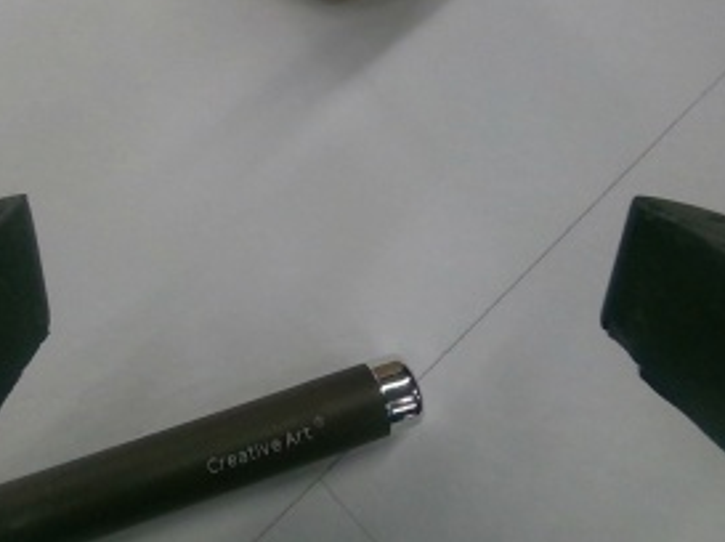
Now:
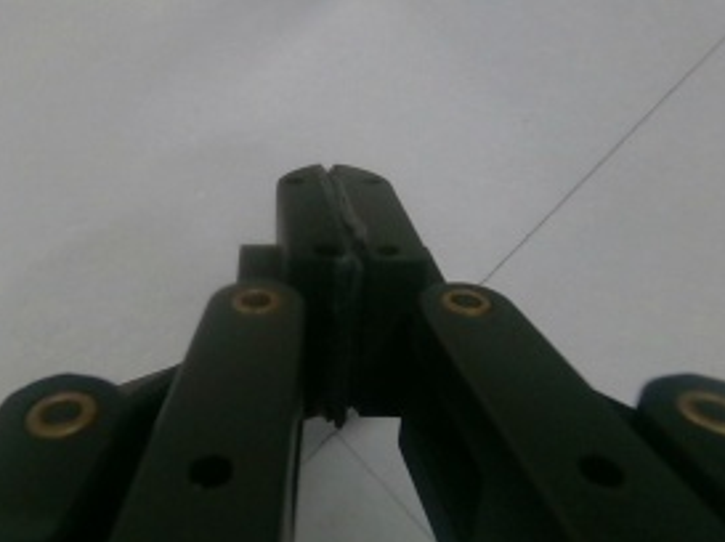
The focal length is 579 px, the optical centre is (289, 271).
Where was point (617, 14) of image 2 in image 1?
[566, 122]
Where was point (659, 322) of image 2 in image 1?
[600, 388]
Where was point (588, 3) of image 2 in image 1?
[541, 113]
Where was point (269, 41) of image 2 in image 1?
[271, 146]
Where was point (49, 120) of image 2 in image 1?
[87, 213]
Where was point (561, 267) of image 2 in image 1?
[515, 339]
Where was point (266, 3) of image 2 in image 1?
[269, 115]
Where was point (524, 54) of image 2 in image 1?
[486, 156]
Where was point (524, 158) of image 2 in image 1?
[485, 245]
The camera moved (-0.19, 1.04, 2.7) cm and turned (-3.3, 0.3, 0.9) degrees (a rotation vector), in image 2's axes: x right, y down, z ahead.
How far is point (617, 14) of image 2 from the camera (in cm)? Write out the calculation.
In image 1: (566, 122)
Lens distortion: small
Without the rotation = (566, 122) rotated by (3.3, -0.3, -0.9) degrees = (564, 82)
Parallax in y = 82 - 14 = 68 px
Pixels from centre = 82 - 271 = -189 px
Depth = (focal length × move down - pixels from centre × move ahead) / parallax = (579 × 1.04 - (-189) × 2.7) / 68 = (602.16 - (-510.3)) / 68 = 1112.46 / 68 = 16.4 cm
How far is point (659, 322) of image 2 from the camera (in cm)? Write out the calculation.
In image 1: (600, 388)
Lens distortion: small
Without the rotation = (600, 388) rotated by (3.3, -0.3, -0.9) degrees = (595, 349)
Parallax in x = 595 - 659 = -64 px
Pixels from centre = 595 - 289 = 306 px
Depth = (focal length × move right - pixels from centre × move ahead) / parallax = (579 × (-0.19) - 306 × 2.7) / (-64) = (-110.01 - 826.2) / (-64) = -936.21 / (-64) = 14.6 cm
